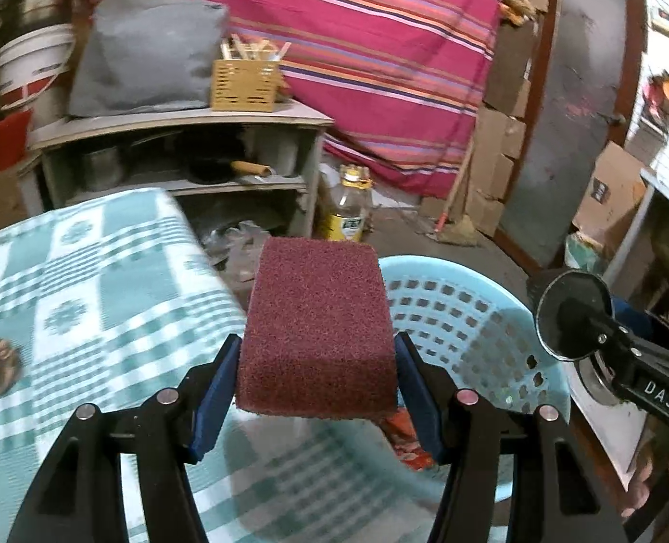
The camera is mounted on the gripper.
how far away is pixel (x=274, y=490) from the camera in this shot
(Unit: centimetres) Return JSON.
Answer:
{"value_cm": 13}
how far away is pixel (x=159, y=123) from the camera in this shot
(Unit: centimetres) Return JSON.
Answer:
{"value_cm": 51}
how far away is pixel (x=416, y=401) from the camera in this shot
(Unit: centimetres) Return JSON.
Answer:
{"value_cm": 9}
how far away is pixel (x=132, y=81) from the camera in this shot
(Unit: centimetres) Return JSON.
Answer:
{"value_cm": 49}
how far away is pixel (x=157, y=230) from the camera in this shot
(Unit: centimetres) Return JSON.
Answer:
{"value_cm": 30}
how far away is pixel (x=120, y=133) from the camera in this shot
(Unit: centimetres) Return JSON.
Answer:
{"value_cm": 59}
